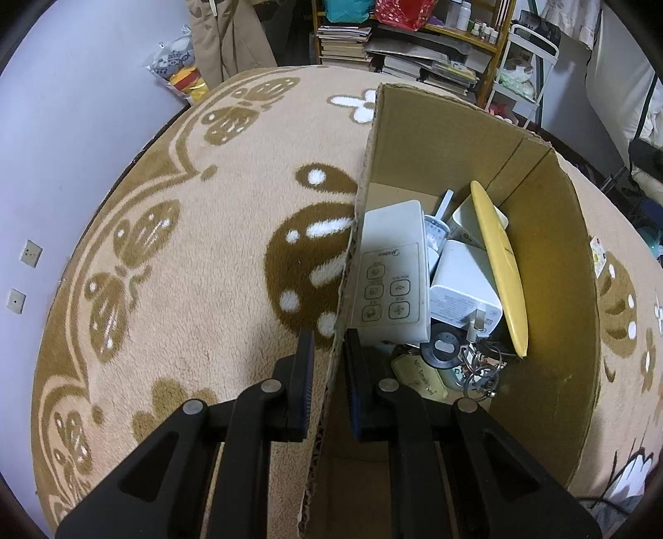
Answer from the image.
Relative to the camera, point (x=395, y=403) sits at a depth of 6.8 cm.
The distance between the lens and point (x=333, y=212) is 21.5 cm.
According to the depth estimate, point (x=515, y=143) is 13.3 cm from the camera.
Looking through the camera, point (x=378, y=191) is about 22.0 cm away.
